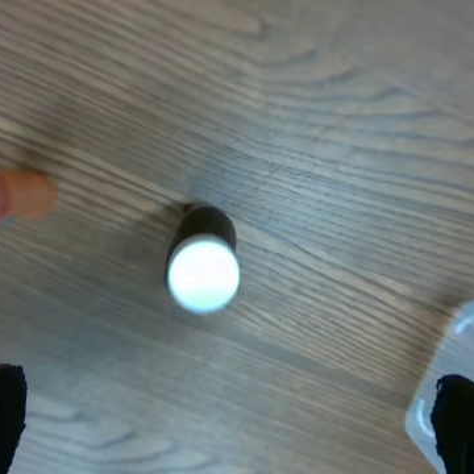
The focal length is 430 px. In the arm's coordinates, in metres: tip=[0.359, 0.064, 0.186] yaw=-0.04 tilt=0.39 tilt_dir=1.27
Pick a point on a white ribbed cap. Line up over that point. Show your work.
White ribbed cap: at (204, 271)
Where the gripper would land: (205, 303)
Error right in the picture ≈ 0.000 m
Error up in the picture ≈ 0.013 m
Picture right, in the arm's axes = (cos(yaw), sin(yaw)) = (cos(-0.04), sin(-0.04)) = (0.999, -0.040)
Picture up, in the arm's axes = (-sin(yaw), cos(yaw)) = (0.040, 0.999)
Move = error right × picture right + error up × picture up = 0.000 × (0.999, -0.040) + 0.013 × (0.040, 0.999) = (0.001, 0.013) m
New position = tip + move = (0.359, 0.064) + (0.001, 0.013) = (0.360, 0.077) m
Distance to move = √(0.001² + 0.013²) = 0.013 m
Lined up already (within 0.02 m)? 0.013 < 0.02, so yes
